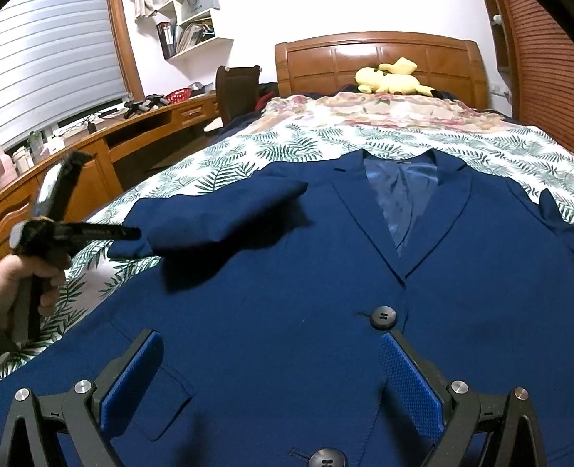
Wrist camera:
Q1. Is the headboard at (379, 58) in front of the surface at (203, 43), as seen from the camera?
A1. yes

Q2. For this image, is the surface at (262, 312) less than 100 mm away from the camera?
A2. no

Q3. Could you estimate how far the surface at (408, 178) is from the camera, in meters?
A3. approximately 0.382 m

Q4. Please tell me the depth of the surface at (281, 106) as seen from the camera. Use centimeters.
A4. approximately 137.1 cm

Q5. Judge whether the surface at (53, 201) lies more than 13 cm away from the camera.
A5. yes

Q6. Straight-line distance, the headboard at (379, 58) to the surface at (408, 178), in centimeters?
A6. approximately 145.4 cm

